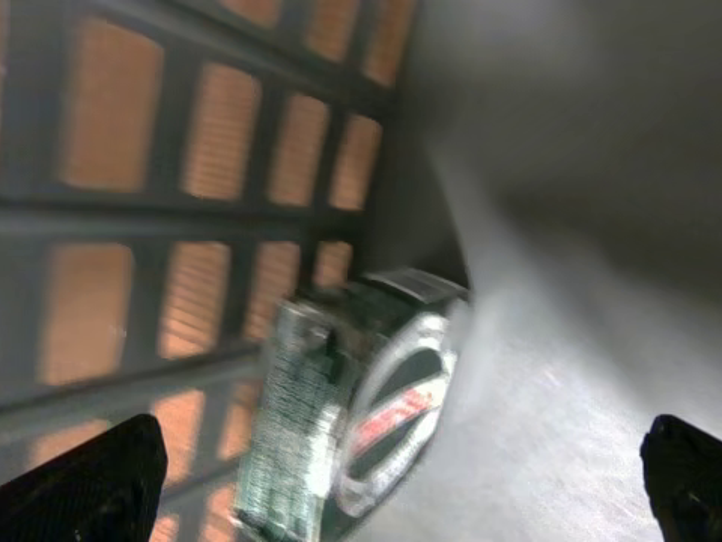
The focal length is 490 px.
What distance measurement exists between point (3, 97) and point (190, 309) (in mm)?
52

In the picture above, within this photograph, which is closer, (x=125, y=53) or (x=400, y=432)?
(x=125, y=53)

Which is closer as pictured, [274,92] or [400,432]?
[274,92]

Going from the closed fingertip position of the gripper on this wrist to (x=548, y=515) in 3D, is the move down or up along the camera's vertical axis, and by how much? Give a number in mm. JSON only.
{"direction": "down", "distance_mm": 40}

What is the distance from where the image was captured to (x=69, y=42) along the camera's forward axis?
0.07 metres

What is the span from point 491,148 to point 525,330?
55 millimetres

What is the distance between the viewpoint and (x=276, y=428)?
0.11 metres

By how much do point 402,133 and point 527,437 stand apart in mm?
100

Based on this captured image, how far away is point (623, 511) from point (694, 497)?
0.07 meters

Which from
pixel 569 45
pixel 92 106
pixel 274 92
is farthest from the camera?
pixel 569 45

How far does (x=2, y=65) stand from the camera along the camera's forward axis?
0.227 ft

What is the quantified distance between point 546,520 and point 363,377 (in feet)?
0.28

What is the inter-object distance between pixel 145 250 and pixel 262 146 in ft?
0.11

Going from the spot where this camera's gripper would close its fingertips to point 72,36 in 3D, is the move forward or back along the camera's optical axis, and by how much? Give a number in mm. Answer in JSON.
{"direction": "back", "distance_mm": 21}

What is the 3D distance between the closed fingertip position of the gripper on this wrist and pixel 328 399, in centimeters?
1.9

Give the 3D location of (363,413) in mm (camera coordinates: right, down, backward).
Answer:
(1, 33, -113)

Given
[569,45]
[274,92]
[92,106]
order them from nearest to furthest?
[92,106]
[274,92]
[569,45]

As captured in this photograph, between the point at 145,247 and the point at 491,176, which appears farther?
the point at 491,176

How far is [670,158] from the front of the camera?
12.0 centimetres

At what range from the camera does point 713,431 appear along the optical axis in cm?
12.0

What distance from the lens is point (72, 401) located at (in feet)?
0.31

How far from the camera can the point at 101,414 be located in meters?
0.10

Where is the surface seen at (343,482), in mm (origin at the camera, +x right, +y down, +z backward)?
(-4, 49, -115)

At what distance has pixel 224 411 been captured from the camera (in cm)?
12.9

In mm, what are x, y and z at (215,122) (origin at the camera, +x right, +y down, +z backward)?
(-29, -30, -100)

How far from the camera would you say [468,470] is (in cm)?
15.5

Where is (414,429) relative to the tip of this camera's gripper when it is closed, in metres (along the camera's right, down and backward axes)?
(0.009, 0.012, -0.044)
